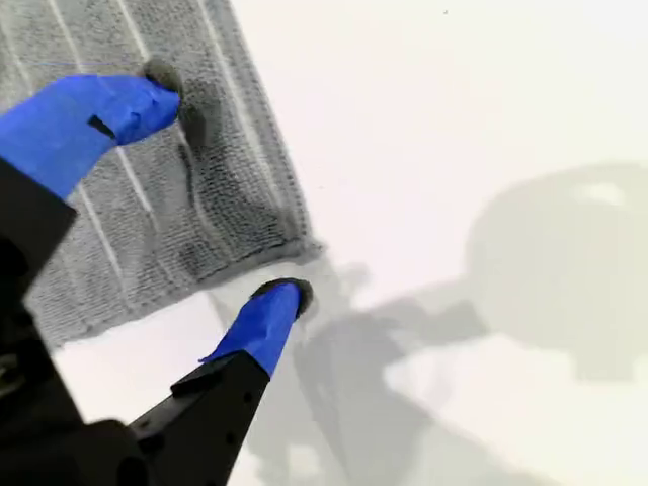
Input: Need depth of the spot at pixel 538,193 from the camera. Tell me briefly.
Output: Somewhere near 12.6 centimetres.
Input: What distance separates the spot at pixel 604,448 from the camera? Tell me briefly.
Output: Its depth is about 13.4 centimetres.
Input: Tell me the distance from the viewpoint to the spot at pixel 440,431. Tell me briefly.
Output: Around 14.7 centimetres.
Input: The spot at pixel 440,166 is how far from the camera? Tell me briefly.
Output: It's roughly 13.1 centimetres from the lens.
